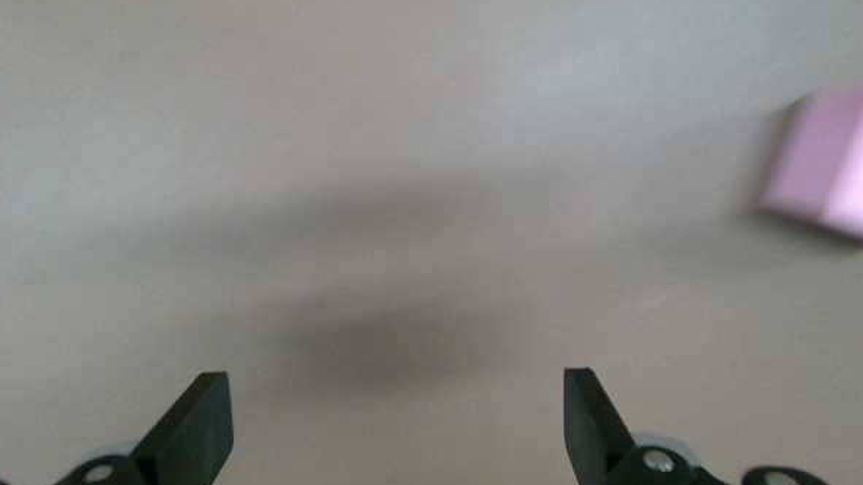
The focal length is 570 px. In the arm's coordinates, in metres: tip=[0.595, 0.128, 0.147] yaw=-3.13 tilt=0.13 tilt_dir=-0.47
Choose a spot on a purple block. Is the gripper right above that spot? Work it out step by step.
Purple block: at (835, 176)
Where the gripper would land: (444, 261)
Offset right in the image ≈ 0.180 m
Offset up in the image ≈ 0.050 m
Image right, in the arm's axes = (cos(yaw), sin(yaw)) = (cos(-3.13), sin(-3.13)) = (-1.000, -0.012)
Image up, in the arm's axes = (-sin(yaw), cos(yaw)) = (0.012, -1.000)
Move = offset right · image right + offset up · image up = 0.180 · (-1.000, -0.012) + 0.050 · (0.012, -1.000) = (-0.179, -0.052) m
Goal = tip + move = (0.595, 0.128) + (-0.179, -0.052) = (0.416, 0.076) m
Length of the move = √((-0.179)² + (-0.052)²) = 0.186 m
Lined up (within 0.02 m)? 0.186 ≥ 0.02, so no
